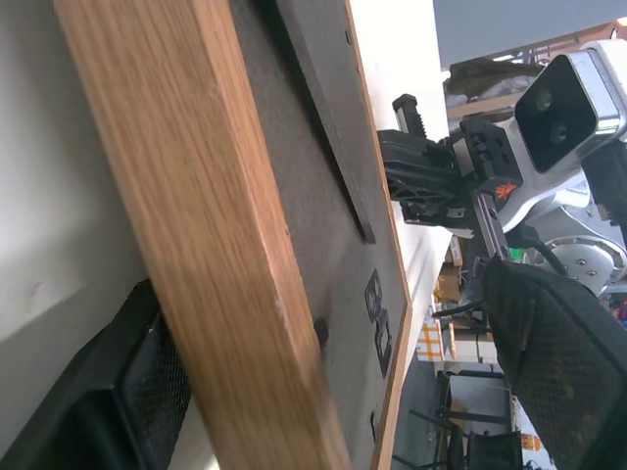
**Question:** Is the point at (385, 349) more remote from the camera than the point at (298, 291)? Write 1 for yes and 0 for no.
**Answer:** 1

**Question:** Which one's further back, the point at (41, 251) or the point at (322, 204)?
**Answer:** the point at (322, 204)

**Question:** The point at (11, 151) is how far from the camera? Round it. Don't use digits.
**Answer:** six centimetres

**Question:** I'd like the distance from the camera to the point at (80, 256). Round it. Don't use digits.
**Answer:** seven centimetres

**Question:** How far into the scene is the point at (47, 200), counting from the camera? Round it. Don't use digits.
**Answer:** seven centimetres

